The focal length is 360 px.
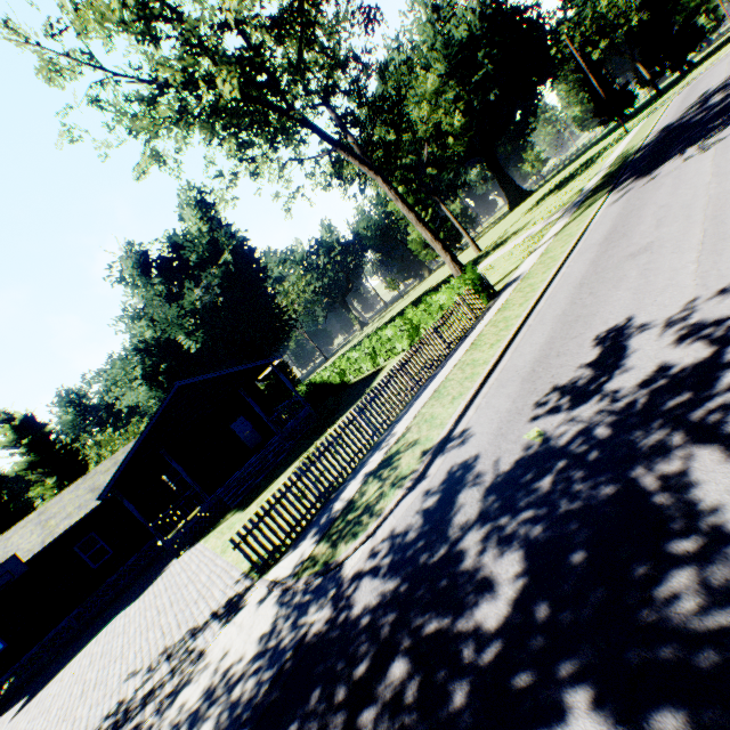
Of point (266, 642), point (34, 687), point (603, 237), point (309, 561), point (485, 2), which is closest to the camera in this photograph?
point (266, 642)

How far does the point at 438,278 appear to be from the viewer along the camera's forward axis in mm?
54969

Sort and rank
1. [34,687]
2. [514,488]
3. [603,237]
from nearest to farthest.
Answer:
[514,488], [603,237], [34,687]

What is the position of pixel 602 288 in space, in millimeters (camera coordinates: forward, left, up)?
(9367, -6103, 1976)

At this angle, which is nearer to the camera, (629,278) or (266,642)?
(266,642)

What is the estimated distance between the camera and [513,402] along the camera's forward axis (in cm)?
762

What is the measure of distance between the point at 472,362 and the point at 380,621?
7819 millimetres

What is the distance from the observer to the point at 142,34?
14008mm

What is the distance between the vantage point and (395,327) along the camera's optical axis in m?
20.9

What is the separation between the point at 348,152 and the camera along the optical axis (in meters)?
18.3

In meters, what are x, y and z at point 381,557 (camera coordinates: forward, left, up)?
(6.22, -0.28, -3.27)

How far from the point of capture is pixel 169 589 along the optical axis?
545 inches

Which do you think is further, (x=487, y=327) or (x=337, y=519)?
(x=487, y=327)

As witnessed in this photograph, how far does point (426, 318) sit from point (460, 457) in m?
12.5

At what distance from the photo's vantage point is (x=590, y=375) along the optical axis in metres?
6.48

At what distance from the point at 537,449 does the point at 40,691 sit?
21020mm

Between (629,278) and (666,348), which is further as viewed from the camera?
(629,278)

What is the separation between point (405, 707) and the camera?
3768mm

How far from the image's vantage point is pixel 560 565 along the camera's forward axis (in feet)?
12.8

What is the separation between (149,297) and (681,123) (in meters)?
43.5

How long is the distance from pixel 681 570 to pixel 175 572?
58.5 ft

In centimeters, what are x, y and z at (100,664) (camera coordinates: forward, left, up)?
(1195, 864, -980)

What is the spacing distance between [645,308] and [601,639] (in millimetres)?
6288
